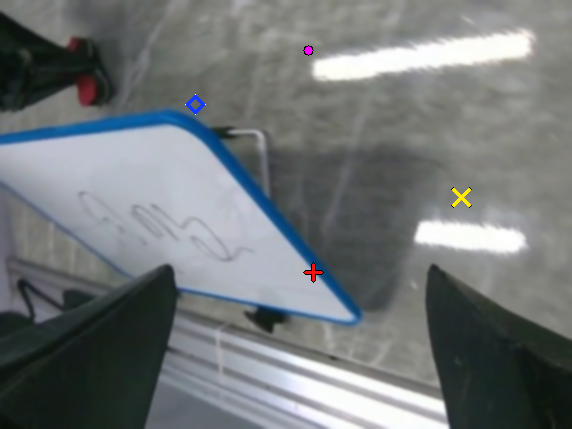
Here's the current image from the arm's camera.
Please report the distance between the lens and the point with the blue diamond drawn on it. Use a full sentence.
The scene depth at the point with the blue diamond drawn on it is 445 millimetres.
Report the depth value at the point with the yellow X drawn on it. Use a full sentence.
From the viewpoint of this photo, the point with the yellow X drawn on it is 301 millimetres away.
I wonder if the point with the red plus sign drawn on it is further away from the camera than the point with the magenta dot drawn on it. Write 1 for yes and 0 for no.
0
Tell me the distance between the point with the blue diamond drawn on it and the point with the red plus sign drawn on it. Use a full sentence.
From the point with the blue diamond drawn on it to the point with the red plus sign drawn on it it is 226 millimetres.
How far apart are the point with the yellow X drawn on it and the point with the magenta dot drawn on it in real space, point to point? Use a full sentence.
Taking depth into account, the point with the yellow X drawn on it and the point with the magenta dot drawn on it are 157 millimetres apart.
